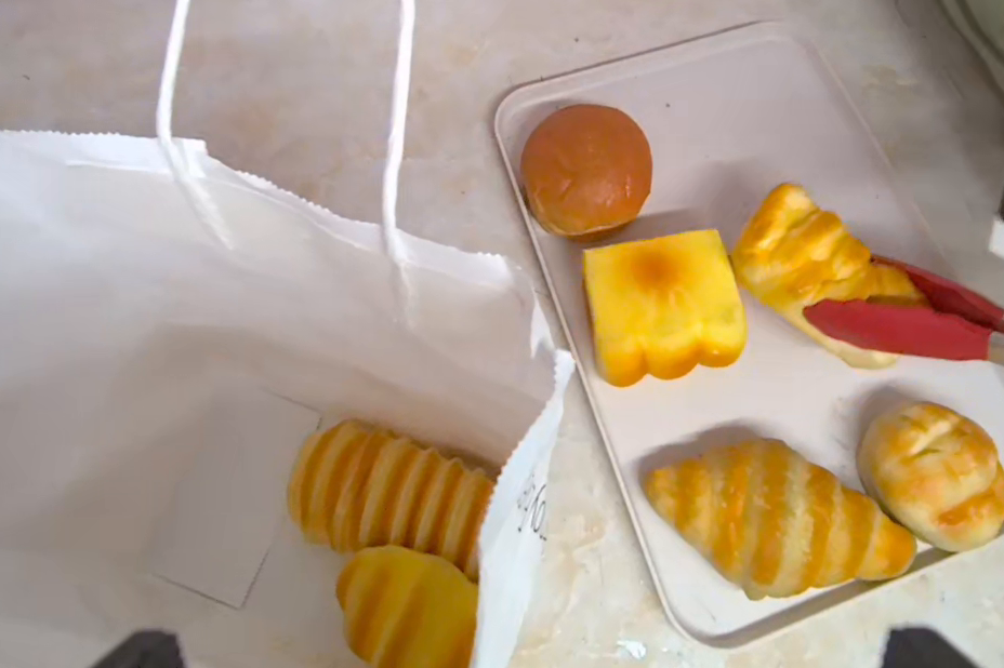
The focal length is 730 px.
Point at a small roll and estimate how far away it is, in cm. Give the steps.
Position in the image: (929, 455)
Endpoints: (901, 522), (975, 424)
Span in pixels = √((975 − 901)² + (522 − 424)²) = 123 px
Actual span ≈ 6.8 cm
Distance from the camera = focal length × actual span / span in pixels = 730 × 6.8 / 123 = 40.4 cm
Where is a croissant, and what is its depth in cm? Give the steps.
Position in the image: (785, 531)
Endpoints: (728, 578), (822, 468)
Span in pixels = √((822 − 728)² + (578 − 468)²) = 145 px
Actual span ≈ 7.9 cm
Distance from the camera = focal length × actual span / span in pixels = 730 × 7.9 / 145 = 39.8 cm
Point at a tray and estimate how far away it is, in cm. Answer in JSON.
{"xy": [735, 98], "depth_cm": 57.2}
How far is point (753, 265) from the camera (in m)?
0.438
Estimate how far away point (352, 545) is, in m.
0.403
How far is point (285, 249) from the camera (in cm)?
26.3
